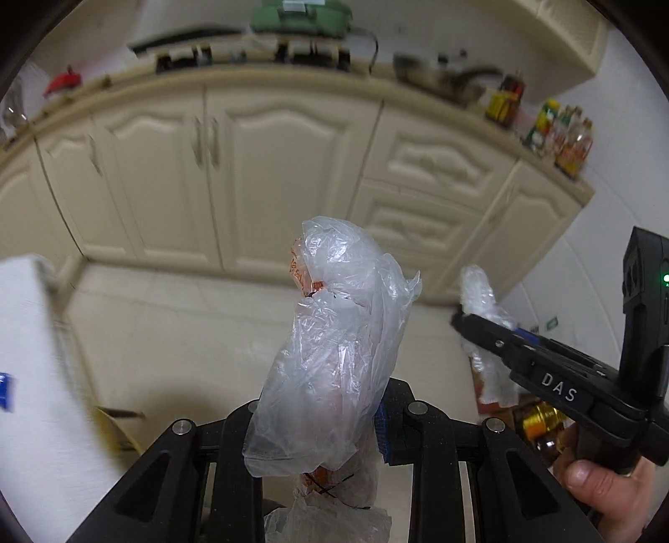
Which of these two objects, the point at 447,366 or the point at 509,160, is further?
the point at 447,366

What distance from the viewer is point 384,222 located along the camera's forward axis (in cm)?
75.1

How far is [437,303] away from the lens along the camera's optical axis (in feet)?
3.635

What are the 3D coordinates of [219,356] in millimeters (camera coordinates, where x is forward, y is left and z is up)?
(808, 396, -198)

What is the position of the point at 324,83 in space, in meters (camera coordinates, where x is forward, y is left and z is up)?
(0.424, 0.031, 0.442)

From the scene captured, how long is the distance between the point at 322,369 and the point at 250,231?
78.1 centimetres

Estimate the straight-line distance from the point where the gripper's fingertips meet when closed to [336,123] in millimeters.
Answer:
563

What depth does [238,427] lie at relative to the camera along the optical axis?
0.071 metres

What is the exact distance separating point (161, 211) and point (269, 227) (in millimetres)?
370

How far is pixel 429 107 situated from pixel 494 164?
0.795 ft

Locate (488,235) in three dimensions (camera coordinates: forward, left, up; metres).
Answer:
(0.771, -0.492, 0.203)

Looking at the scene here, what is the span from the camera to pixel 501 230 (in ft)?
2.454

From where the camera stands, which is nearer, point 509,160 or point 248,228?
point 509,160

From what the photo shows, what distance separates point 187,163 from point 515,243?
3.494ft

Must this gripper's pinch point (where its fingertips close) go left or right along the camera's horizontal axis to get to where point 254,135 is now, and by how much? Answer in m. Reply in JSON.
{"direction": "left", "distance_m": 0.199}

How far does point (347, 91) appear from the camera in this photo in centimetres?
44.1

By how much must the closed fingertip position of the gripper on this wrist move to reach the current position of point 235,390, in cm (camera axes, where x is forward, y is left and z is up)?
(62.9, 32.7, -25.9)

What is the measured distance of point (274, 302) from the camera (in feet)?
3.177

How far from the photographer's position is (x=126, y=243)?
0.770m

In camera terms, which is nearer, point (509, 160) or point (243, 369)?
point (509, 160)

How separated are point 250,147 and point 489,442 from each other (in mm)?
680

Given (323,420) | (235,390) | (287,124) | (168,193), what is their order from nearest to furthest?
(323,420)
(287,124)
(168,193)
(235,390)

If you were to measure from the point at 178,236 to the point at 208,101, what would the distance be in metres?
0.486

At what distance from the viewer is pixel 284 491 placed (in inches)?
23.88

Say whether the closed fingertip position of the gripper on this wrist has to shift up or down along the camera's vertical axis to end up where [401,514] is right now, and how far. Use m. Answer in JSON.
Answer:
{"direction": "down", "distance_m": 0.667}

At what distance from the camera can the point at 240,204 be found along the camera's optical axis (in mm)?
686

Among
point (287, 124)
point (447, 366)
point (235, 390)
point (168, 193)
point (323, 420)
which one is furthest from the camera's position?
point (447, 366)
